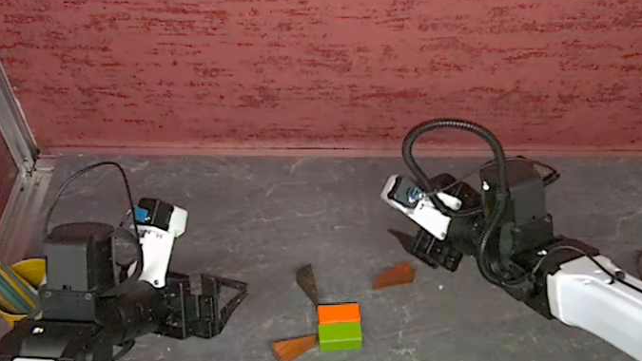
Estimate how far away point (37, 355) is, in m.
0.574
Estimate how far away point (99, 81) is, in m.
1.146
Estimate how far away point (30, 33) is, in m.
1.079
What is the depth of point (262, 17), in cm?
103.8
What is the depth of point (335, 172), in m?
1.211
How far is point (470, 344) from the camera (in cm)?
99.4
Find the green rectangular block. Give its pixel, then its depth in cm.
(331, 336), 96.8 cm
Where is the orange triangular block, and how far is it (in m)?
(286, 351), 0.960 m
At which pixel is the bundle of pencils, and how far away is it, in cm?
(5, 282), 89.2 cm
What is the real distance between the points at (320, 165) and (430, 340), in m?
0.382
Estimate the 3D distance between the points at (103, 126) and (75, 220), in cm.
19.2
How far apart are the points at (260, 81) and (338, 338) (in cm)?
44.7
